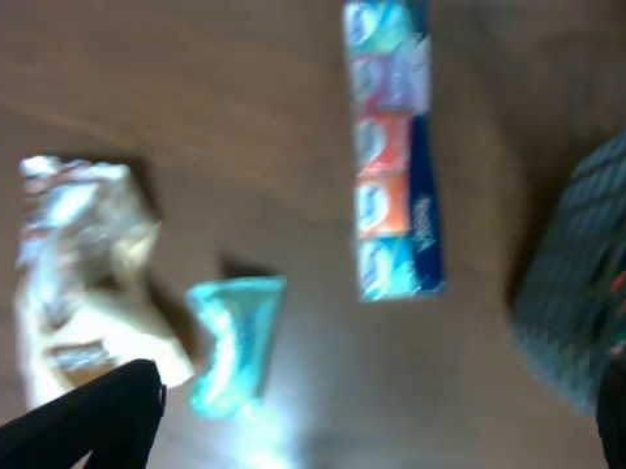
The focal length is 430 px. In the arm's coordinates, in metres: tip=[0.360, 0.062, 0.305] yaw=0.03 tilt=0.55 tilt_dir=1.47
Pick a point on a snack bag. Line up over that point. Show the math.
Snack bag: pixel (91, 325)
Where the gripper would land: (335, 299)
Gap right in the image ≈ -0.201 m
Gap up in the image ≈ -0.019 m
Image right, in the arm's axes = (cos(yaw), sin(yaw)) = (cos(0.03), sin(0.03)) = (1.000, 0.030)
Image up, in the arm's axes = (-sin(yaw), cos(yaw)) = (-0.030, 1.000)
Move = gap right * image right + gap up * image up = -0.201 * (1.000, 0.030) + (-0.019) * (-0.030, 1.000) = (-0.200, -0.025) m
New position = tip + move = (0.360, 0.062) + (-0.200, -0.025) = (0.160, 0.037) m
Distance to move = sqrt((-0.200)^2 + (-0.025)^2) = 0.202 m
Already lined up (within 0.02 m)? 0.202 >= 0.02, so no
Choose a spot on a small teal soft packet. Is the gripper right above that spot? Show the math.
Small teal soft packet: pixel (234, 305)
Where the gripper would land: (335, 299)
Gap right in the image ≈ -0.087 m
Gap up in the image ≈ -0.003 m
Image right, in the arm's axes = (cos(yaw), sin(yaw)) = (cos(0.03), sin(0.03)) = (1.000, 0.030)
Image up, in the arm's axes = (-sin(yaw), cos(yaw)) = (-0.030, 1.000)
Move = gap right * image right + gap up * image up = -0.087 * (1.000, 0.030) + (-0.003) * (-0.030, 1.000) = (-0.087, -0.006) m
New position = tip + move = (0.360, 0.062) + (-0.087, -0.006) = (0.273, 0.056) m
Distance to move = sqrt((-0.087)^2 + (-0.006)^2) = 0.087 m
Lined up (within 0.02 m)? 0.087 >= 0.02, so no
